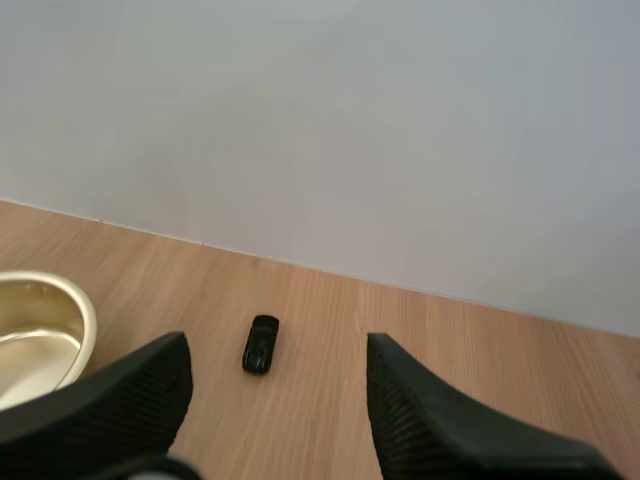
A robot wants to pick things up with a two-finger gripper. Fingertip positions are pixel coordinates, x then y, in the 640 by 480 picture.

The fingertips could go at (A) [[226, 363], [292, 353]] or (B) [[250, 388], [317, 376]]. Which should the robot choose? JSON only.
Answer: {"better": "A", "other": "misses"}

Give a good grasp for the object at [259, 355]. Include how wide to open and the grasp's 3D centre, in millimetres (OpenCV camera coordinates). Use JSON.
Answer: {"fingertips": [[237, 343], [285, 350]], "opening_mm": 49, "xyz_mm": [-62, 105, 395]}

